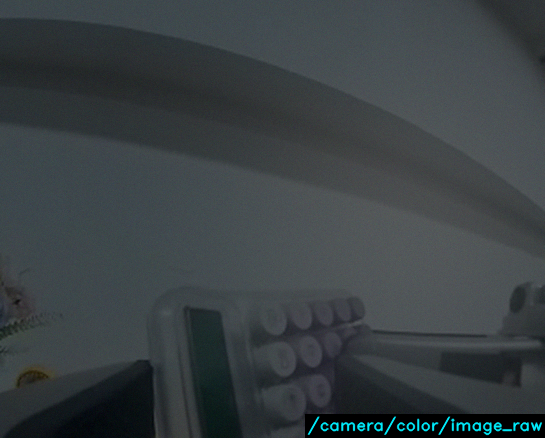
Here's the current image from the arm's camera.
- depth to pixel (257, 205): 58 centimeters
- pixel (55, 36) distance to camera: 35 centimeters
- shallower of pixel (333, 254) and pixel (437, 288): pixel (333, 254)
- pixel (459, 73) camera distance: 75 centimeters
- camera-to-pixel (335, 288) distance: 63 centimeters
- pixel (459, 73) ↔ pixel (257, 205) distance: 82 centimeters
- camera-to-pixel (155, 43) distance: 40 centimeters
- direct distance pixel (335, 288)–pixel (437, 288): 41 centimeters
